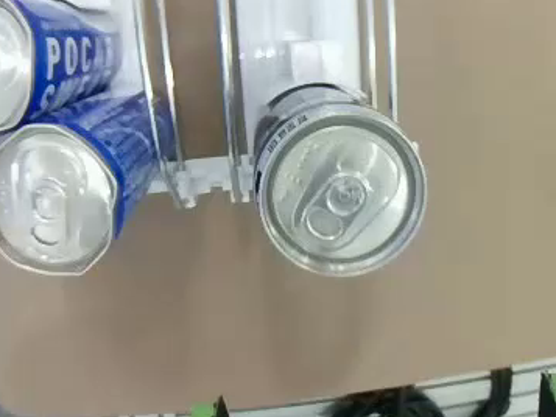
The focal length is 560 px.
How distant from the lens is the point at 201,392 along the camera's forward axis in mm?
365

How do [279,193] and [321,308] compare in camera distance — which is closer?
[279,193]

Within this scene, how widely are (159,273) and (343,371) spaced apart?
0.452 feet

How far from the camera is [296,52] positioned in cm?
29.5

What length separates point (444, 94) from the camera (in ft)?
1.03

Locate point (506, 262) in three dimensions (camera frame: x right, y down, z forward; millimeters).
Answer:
(150, 35, 347)

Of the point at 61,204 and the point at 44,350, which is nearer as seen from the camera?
the point at 61,204

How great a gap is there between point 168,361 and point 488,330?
218 millimetres

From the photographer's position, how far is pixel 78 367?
0.35 m

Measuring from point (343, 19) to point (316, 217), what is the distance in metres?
0.16

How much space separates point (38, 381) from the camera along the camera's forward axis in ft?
1.17

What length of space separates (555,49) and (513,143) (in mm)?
67

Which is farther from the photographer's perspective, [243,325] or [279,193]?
[243,325]

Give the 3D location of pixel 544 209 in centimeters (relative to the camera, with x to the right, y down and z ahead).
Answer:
(17.2, -0.1, 33.8)

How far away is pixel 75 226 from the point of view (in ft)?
0.59

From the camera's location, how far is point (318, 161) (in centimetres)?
17.4

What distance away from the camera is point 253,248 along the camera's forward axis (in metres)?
0.34
